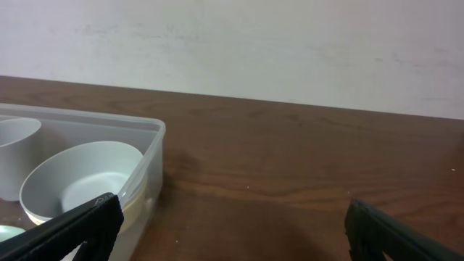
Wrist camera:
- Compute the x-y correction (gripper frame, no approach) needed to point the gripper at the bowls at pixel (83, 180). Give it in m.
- Left by 0.186 metres, down by 0.110 metres.
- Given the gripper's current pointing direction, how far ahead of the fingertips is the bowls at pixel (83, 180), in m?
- 0.168 metres.
